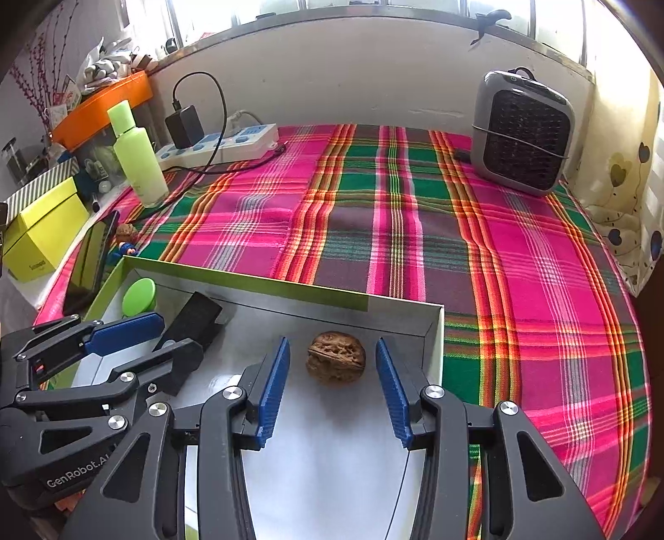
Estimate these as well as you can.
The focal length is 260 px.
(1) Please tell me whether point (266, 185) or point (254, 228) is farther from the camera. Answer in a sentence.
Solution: I'd go with point (266, 185).
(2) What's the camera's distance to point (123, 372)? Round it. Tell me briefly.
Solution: Roughly 3 in.
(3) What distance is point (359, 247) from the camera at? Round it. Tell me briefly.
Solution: Somewhere near 8 in.
